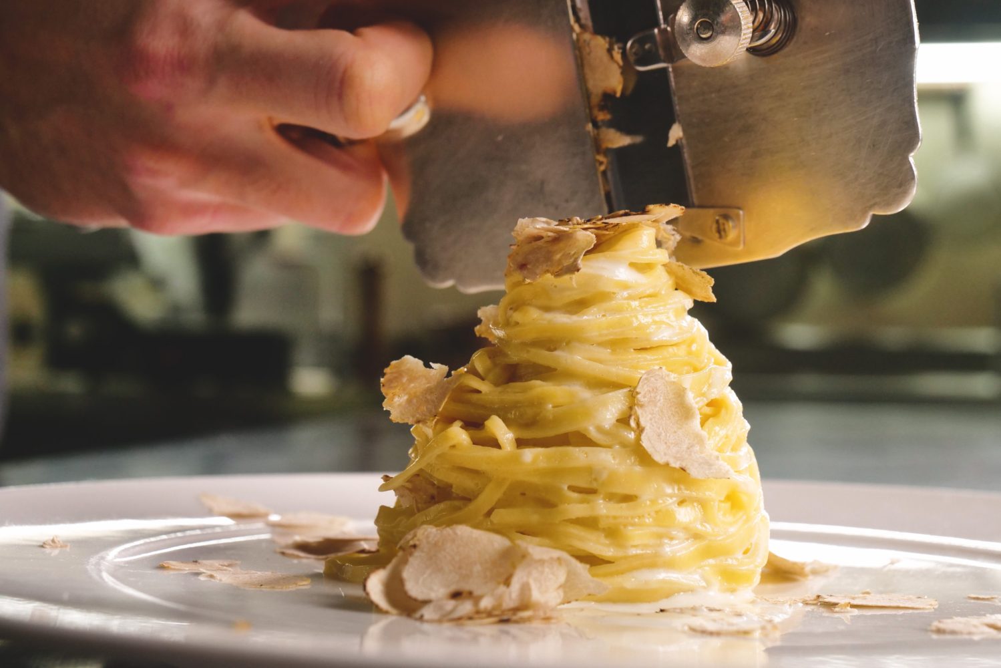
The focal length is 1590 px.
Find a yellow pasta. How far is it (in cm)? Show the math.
Pixel: (587, 435)
Edge pixels: (455, 381), (760, 502)
Size in the image = √((760 - 455)² + (502 - 381)²) = 328 px
True size ≈ 6.2 cm
Depth = focal length × true size / size in the image = 1590 × 6.2 / 328 = 30.1 cm
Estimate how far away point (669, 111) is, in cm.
31.3
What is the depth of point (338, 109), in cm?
32.6
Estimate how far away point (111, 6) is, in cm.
36.5
